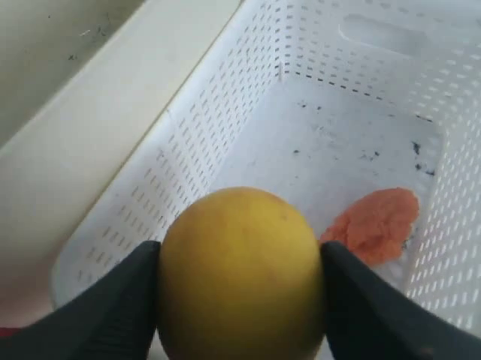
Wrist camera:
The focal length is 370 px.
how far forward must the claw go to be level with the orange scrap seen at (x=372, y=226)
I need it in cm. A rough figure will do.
7cm

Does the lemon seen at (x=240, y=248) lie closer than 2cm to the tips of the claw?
no

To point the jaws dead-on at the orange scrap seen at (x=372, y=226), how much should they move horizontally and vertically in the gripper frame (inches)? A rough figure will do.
3in right, then 1in down

